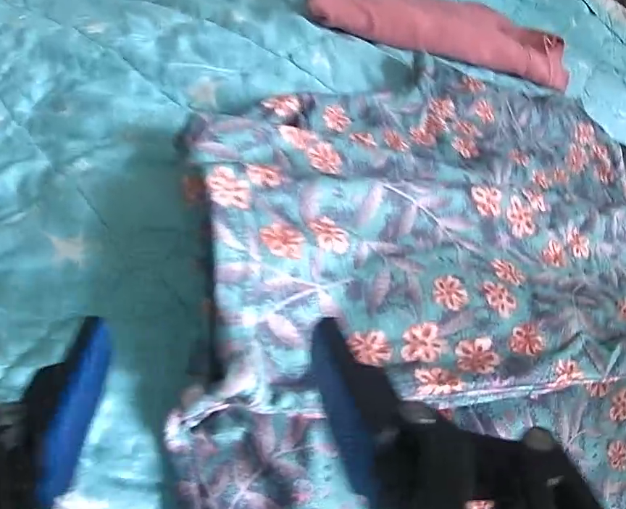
The camera is separated from the surface at (213, 478) by thirteen centimetres.
The z-distance from the camera to the surface at (572, 105) is thirty-two centimetres.
The surface at (55, 486) and the surface at (100, 13) differ in depth, and the closer of them is the surface at (55, 486).
The surface at (450, 41) has a depth from the camera of thirty-four centimetres.
The surface at (516, 154) is at a depth of twenty-eight centimetres.
